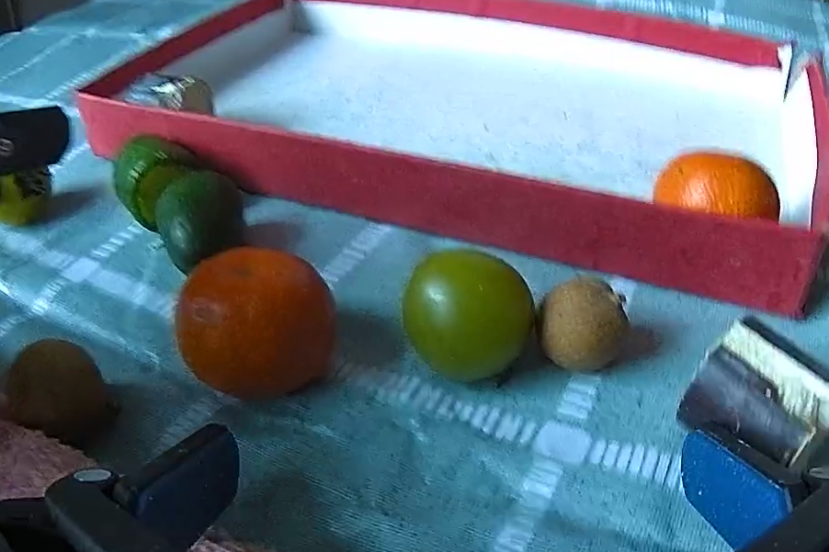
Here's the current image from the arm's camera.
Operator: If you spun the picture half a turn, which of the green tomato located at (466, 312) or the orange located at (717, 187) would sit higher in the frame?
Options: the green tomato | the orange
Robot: the green tomato
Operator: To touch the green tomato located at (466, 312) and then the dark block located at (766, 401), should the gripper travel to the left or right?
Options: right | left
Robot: right
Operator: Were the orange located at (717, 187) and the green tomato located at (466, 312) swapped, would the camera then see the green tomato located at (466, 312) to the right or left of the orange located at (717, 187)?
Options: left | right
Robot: right
